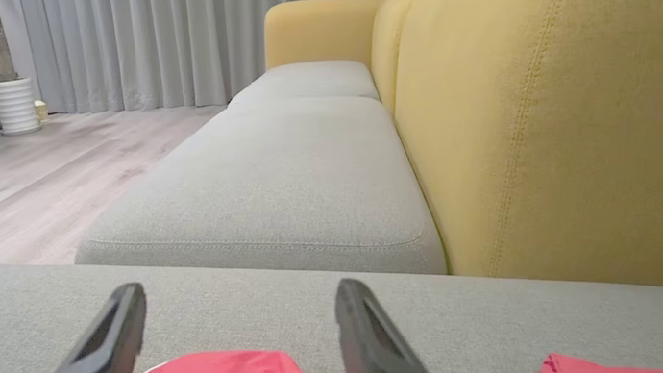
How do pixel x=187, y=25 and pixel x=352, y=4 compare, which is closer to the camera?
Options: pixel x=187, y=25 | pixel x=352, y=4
pixel x=352, y=4
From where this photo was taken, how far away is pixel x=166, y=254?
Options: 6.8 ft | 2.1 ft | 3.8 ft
2.1 ft
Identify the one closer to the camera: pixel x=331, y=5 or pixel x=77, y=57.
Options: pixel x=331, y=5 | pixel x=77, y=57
pixel x=331, y=5
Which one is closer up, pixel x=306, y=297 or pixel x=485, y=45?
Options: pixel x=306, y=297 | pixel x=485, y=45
pixel x=306, y=297
